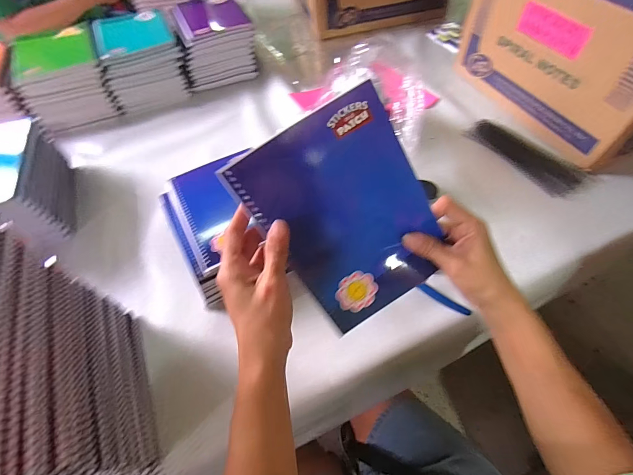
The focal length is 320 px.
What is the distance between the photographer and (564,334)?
51.27 inches

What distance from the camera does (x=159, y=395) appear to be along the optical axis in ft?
1.371

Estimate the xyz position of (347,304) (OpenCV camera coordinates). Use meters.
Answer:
(0.032, 0.066, 0.324)

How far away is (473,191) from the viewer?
56.3 cm

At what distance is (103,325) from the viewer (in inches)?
15.39

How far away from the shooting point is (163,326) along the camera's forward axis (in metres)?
0.466

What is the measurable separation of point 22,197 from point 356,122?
19.88 inches

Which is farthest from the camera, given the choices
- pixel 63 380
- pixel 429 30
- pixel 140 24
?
pixel 429 30

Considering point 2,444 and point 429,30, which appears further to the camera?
point 429,30

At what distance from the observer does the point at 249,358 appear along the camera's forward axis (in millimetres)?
261

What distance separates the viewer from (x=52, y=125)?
0.709 metres

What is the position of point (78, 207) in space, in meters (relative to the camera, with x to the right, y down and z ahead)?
(-0.426, -0.054, 0.601)

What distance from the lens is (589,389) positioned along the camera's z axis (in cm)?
28.7

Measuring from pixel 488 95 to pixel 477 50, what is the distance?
10.1 centimetres

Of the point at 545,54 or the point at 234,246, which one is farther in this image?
the point at 545,54

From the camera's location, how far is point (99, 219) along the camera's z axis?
0.587 meters

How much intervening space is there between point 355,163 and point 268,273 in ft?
0.401

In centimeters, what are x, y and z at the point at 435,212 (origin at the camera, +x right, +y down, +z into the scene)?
(11.6, -2.4, 30.3)

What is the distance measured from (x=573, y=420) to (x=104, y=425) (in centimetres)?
42.5

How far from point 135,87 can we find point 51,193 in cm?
30.6

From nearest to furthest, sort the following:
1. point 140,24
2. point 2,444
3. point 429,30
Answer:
point 2,444 → point 140,24 → point 429,30

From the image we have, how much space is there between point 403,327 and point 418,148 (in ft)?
0.968

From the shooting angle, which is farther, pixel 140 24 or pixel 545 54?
pixel 140 24
